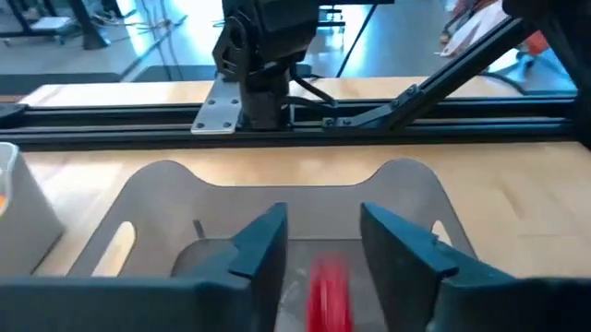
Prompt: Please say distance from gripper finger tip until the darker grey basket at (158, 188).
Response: 13.8 centimeters

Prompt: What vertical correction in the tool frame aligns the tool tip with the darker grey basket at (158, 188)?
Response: down 2.5 centimeters

